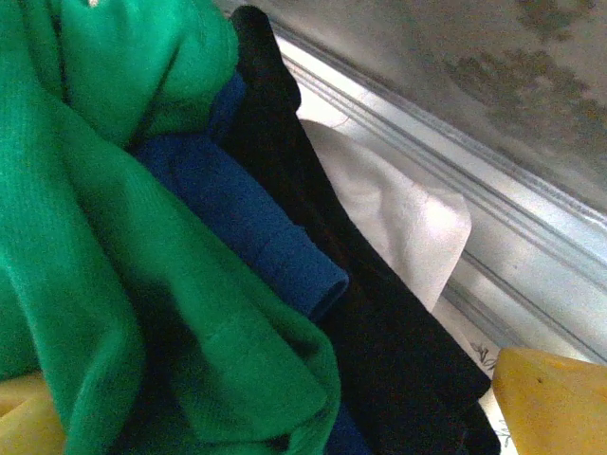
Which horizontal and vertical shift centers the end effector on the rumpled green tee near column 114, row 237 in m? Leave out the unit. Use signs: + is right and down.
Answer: (-0.036, -0.042)
